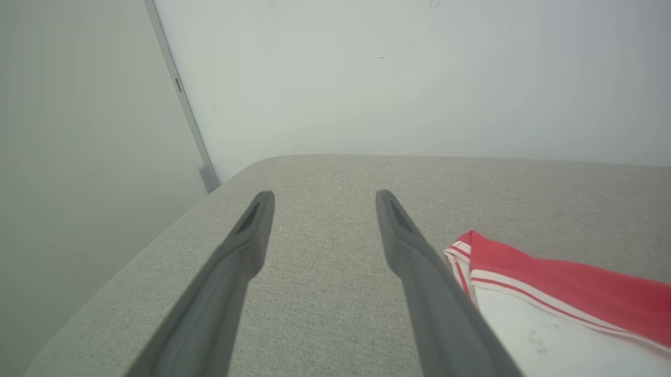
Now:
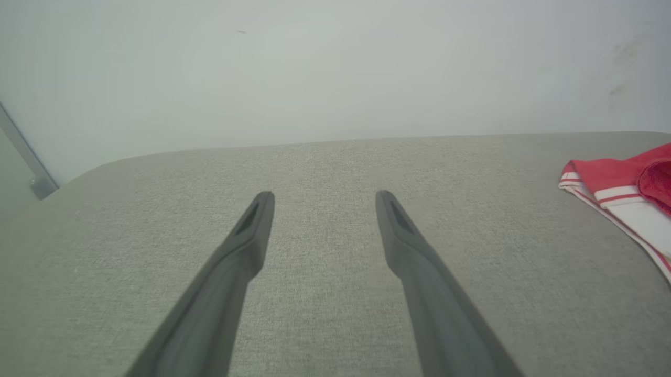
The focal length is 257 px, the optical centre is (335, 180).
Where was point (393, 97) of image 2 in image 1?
[521, 118]
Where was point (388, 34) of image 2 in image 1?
[523, 58]
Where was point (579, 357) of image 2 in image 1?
out of view
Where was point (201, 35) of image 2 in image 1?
[348, 60]
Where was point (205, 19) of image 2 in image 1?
[353, 47]
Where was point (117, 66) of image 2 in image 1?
[278, 84]
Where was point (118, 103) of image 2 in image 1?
[273, 112]
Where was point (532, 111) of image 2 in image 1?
out of view
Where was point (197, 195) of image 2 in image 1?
[354, 188]
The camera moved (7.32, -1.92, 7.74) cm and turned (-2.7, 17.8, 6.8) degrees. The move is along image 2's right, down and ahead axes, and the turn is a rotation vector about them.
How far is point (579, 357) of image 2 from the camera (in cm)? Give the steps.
Match in image 1: out of view, so can't triangulate
Depth: about 14.5 cm
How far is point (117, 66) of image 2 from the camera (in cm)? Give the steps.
Match in image 1: (278, 84)
Lens distortion: too large to triangulate
Depth: about 52.4 cm
